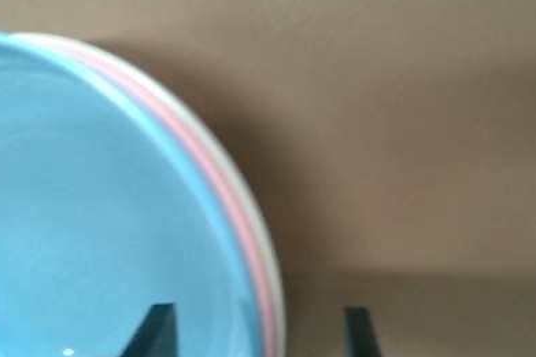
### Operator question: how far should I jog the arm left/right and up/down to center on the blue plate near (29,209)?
Move 3.9 inches left and 1.0 inches up to align with the blue plate.

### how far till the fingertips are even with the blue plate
Still 2.2 inches.

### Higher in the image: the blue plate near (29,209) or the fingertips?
In the image, the blue plate near (29,209) appears higher than the fingertips.

